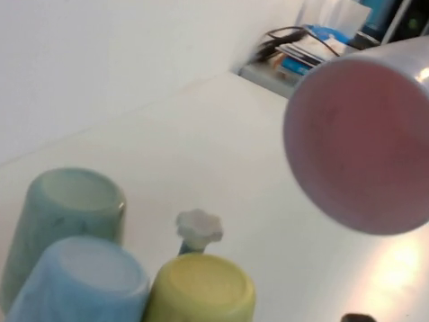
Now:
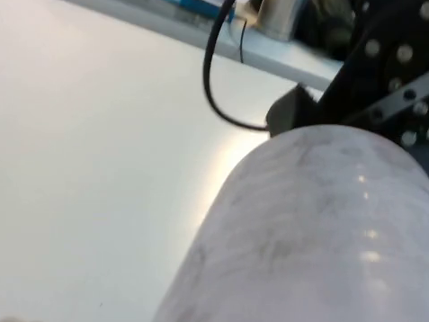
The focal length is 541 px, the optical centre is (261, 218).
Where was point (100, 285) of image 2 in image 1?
[261, 271]
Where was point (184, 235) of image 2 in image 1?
[335, 255]
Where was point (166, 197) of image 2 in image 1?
[325, 227]
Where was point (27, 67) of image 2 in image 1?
[237, 128]
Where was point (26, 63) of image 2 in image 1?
[237, 125]
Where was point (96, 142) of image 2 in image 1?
[278, 182]
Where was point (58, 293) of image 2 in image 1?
hidden
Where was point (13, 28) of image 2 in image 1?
[233, 102]
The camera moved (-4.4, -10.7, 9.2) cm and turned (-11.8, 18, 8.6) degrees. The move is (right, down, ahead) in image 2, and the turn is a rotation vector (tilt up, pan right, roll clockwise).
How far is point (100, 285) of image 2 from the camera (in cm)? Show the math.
Match in image 1: (261, 271)
Lens distortion: small
Corrected for the turn = (261, 271) rotated by (11.8, -18, -8.6) degrees = (85, 171)
Parallax in y = 171 - 285 = -114 px
Pixels from centre = 171 - 218 = -47 px
Depth = (focal length · move down - pixels from centre · move ahead) / parallax = (541 · (-10.7) - (-47) · 9.2) / (-114) = (-5788.7 - (-432.4)) / (-114) = -5356.3 / (-114) = 47.0 cm
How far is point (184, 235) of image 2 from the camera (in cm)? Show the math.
Match in image 1: (335, 255)
Lens distortion: small
Corrected for the turn = (335, 255) rotated by (11.8, -18, -8.6) degrees = (160, 144)
Parallax in y = 144 - 235 = -91 px
Pixels from centre = 144 - 218 = -74 px
Depth = (focal length · move down - pixels from centre · move ahead) / parallax = (541 · (-10.7) - (-74) · 9.2) / (-91) = (-5788.7 - (-680.8)) / (-91) = -5107.9 / (-91) = 56.1 cm
